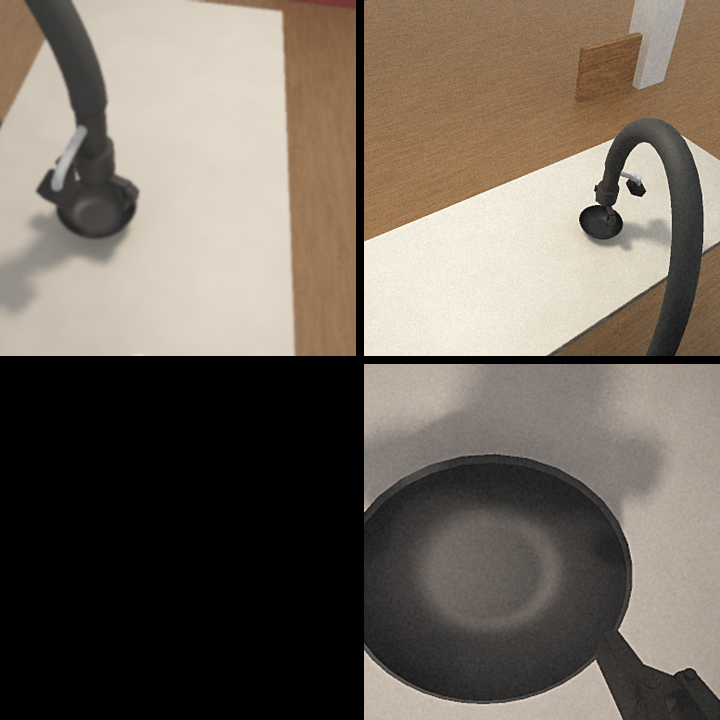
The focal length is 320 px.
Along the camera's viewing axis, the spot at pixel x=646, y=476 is six inches out.
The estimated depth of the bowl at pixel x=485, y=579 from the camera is six inches.
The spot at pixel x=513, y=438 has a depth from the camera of five inches.
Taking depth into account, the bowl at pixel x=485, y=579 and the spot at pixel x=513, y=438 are three inches apart.
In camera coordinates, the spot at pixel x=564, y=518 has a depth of six inches.
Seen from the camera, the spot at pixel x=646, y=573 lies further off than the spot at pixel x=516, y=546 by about one inch.
